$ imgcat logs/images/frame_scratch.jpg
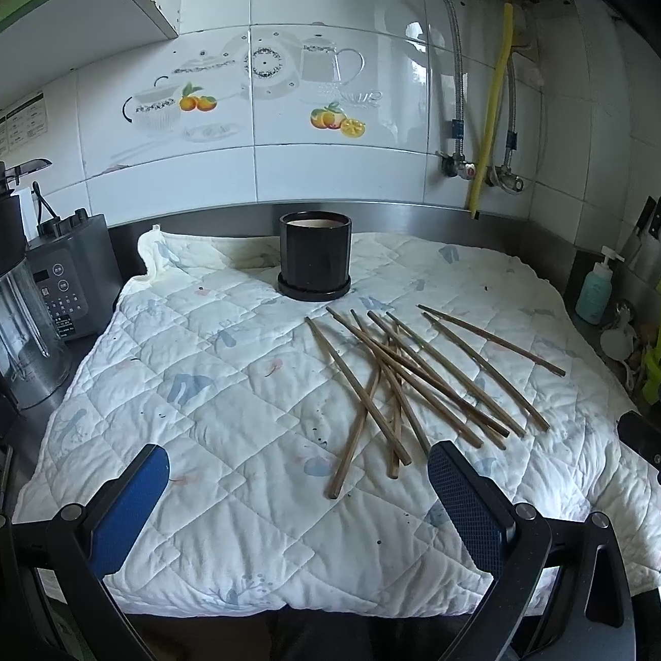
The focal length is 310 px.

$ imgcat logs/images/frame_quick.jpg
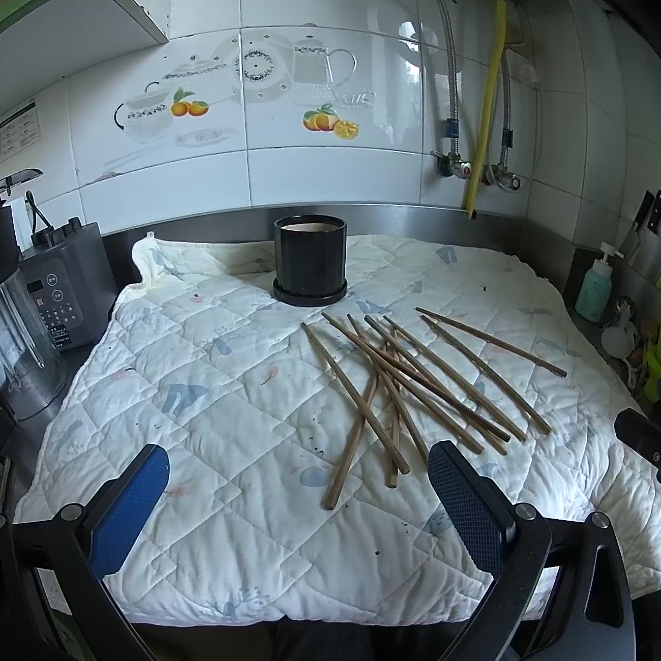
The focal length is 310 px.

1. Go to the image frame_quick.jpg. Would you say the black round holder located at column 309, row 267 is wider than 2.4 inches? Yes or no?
Yes.
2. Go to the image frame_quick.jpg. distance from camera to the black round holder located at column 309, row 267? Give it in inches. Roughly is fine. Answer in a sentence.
It's 16 inches away.
